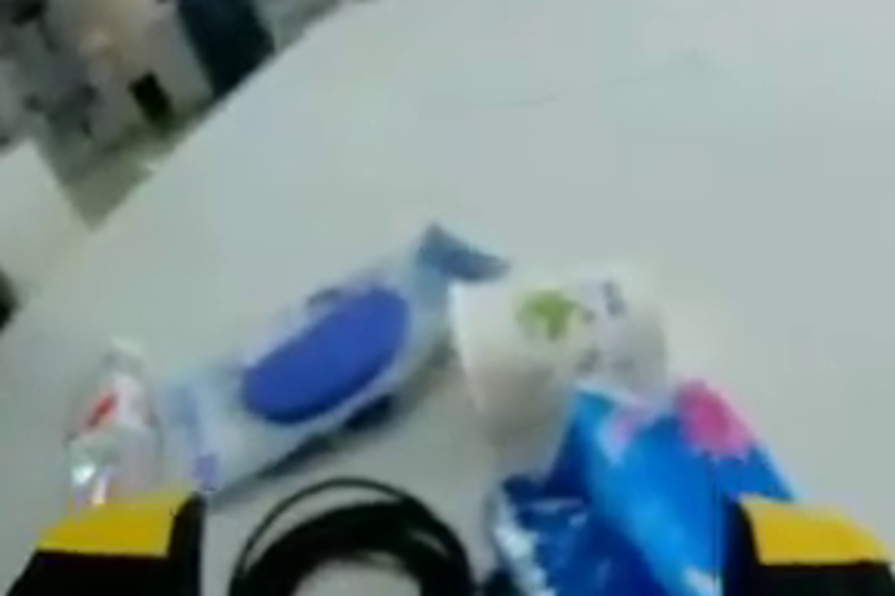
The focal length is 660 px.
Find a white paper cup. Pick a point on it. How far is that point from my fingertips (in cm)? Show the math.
Where the fingertips would meet: pixel (507, 487), depth ≈ 12.8 cm
White paper cup: pixel (532, 335), depth ≈ 25.3 cm
Ahead = object depth − fingertip depth = 25.3 − 12.8 = 12.5 cm
Right of the fingertips ≈ 2.0 cm
Down from the fingertips ≈ -1.0 cm
Total distance = √(ahead² + right² + down²) = √(12.5² + 2.0² + (-1.0)²) = 12.7 cm
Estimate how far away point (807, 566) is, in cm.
7.6
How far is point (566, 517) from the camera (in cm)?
22.7
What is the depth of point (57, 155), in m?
4.468
